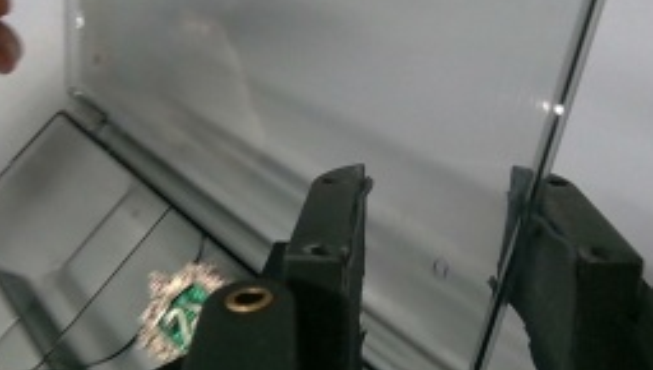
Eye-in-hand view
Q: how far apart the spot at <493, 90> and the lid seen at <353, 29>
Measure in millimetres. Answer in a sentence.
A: The segment joining the spot at <493, 90> and the lid seen at <353, 29> has a length of 75 millimeters.
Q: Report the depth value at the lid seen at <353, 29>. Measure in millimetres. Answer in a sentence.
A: The z-distance from the camera to the lid seen at <353, 29> is 234 millimeters.
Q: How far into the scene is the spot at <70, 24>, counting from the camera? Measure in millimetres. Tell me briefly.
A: The scene depth at the spot at <70, 24> is 360 millimeters.
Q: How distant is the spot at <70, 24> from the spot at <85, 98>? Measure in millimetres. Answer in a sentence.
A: The vector from the spot at <85, 98> to the spot at <70, 24> has a length of 85 millimeters.
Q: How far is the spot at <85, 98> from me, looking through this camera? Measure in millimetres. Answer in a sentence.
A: From the viewpoint of this photo, the spot at <85, 98> is 305 millimeters away.
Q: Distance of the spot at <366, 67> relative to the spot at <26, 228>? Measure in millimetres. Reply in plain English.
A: Straight-line distance, the spot at <26, 228> to the spot at <366, 67>: 173 millimeters.
